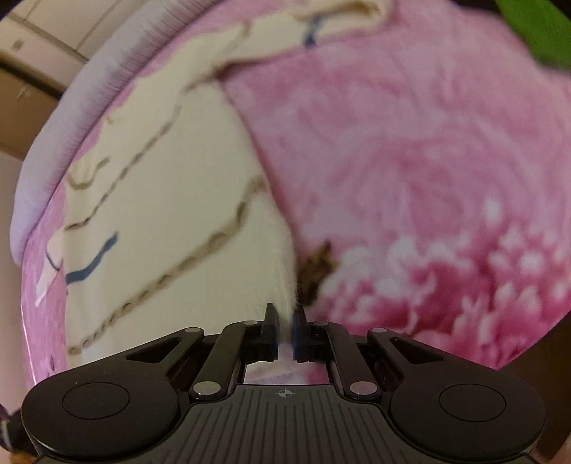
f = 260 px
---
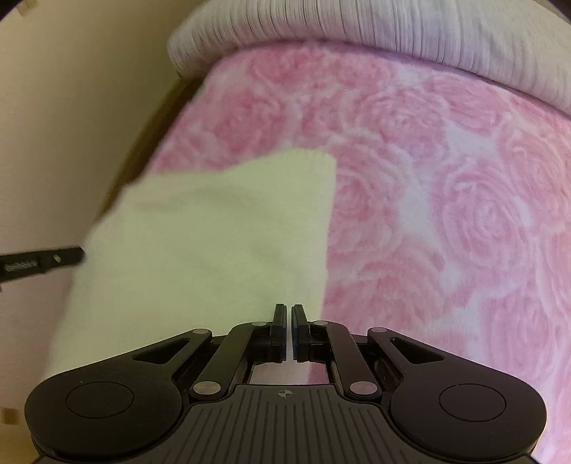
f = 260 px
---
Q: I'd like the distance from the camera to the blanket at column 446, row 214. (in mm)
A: about 204mm
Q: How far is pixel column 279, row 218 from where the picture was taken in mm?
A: about 200mm
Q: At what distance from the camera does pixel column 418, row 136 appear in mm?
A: about 236mm
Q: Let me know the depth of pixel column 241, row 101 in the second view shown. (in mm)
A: about 288mm
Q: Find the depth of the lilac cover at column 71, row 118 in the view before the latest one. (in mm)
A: about 579mm
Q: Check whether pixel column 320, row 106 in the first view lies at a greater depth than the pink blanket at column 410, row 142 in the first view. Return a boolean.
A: true
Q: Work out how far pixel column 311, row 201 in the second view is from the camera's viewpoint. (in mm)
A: about 207mm
